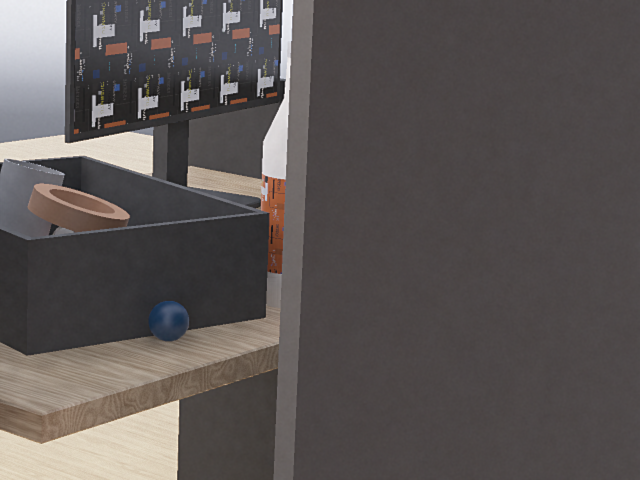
**The monitor seen at (168,70) and the mug seen at (19,194): which of them is farther from the lens?**
monitor

**Less than 2 metres from the camera: is that where the point at (306,77) is? (Y/N)**
Y

**If you stretched a string from the monitor seen at (168,70) straight to the ball seen at (168,321), how long would it be? In metres, please. Digits only.**
0.70

**Estimate how far from the lens the point at (529,390) is. In metres, please. Digits only.**
1.64

**What's the range from the camera to the point at (140,330)? In metres, please. Digits only.**
1.80

**I need to know which is nearer the camera, the ball seen at (168,321) or the point at (118,153).**
ball seen at (168,321)

**Tell me if the point at (97,15) is nearer to the camera than 1 metre. (Y/N)**
N

